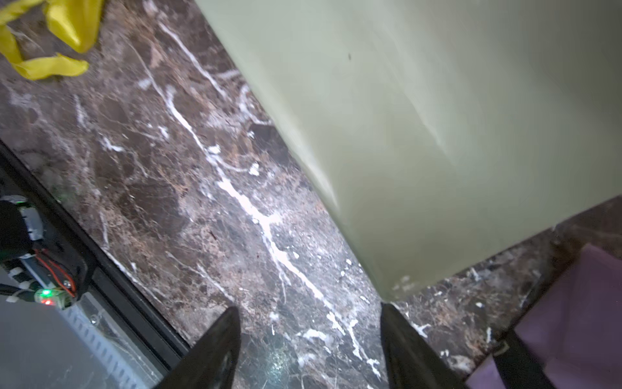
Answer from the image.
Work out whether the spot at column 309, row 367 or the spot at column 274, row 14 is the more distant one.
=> The spot at column 309, row 367
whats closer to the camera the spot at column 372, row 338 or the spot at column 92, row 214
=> The spot at column 372, row 338
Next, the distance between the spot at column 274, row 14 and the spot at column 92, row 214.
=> 0.287 m
